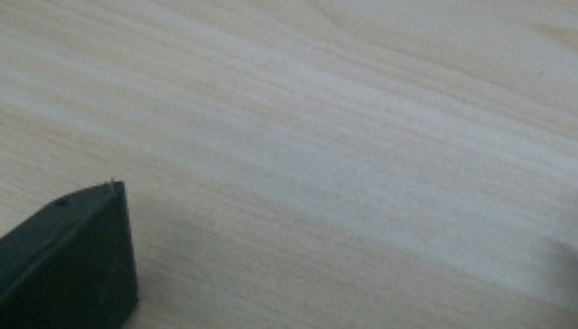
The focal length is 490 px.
The distance between the camera and pixel <216, 114> comes out to 120 mm.
From the lens, pixel <406, 209> is about 105 mm away.
Measured from the camera, pixel <184, 237> is 106 mm away.
